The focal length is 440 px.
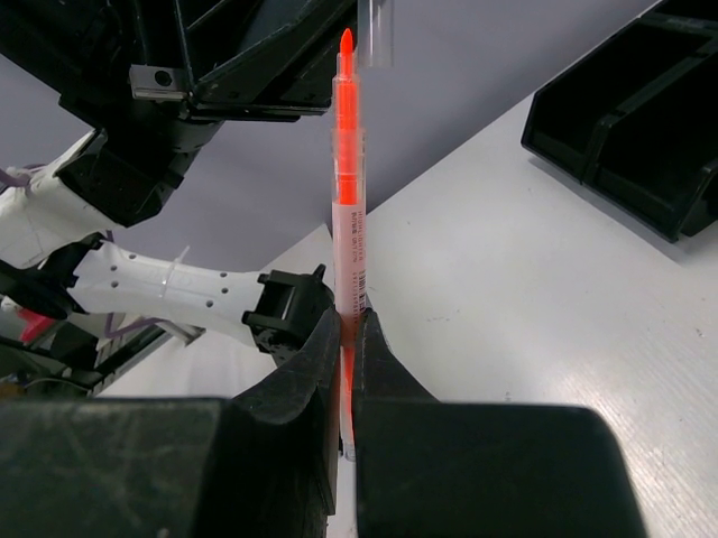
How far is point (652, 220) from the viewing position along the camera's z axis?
0.391 m

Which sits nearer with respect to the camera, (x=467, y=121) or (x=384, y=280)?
(x=384, y=280)

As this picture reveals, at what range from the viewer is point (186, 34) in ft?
0.506

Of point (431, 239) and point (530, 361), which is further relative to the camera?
point (431, 239)

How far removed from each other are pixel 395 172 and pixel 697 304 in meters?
0.468

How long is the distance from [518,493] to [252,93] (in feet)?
0.528

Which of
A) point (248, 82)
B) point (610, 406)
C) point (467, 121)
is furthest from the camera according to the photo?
point (467, 121)

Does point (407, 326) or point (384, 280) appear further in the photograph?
point (384, 280)

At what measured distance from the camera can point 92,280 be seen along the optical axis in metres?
0.431

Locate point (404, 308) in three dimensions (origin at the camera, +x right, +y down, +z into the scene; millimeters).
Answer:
(43, 52, 535)

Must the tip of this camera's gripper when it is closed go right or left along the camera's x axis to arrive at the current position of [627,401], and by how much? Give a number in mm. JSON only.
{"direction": "right", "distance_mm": 209}

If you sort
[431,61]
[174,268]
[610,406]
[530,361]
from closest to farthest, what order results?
[610,406] → [530,361] → [174,268] → [431,61]

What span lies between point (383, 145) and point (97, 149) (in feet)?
1.583

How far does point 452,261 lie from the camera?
1.772 ft

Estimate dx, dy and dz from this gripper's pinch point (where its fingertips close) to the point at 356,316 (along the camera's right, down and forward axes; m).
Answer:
(0.002, -0.003, -0.011)

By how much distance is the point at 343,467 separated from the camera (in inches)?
2.02

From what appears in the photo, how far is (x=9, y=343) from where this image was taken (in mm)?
1569

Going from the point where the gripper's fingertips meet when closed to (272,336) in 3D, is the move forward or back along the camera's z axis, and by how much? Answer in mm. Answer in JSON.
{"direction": "forward", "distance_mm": 269}

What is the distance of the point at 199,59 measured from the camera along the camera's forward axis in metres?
0.156

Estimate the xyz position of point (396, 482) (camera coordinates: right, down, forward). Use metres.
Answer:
(0.002, 0.015, 0.030)

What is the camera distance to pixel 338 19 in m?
0.129

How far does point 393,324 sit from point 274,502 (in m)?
0.480

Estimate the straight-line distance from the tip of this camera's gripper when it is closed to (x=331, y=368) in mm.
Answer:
53

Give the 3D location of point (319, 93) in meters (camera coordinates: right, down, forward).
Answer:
(-0.020, -0.068, 0.174)

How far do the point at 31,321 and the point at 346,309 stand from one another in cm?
141.3

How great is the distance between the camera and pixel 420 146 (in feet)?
2.330

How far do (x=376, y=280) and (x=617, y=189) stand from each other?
0.302m
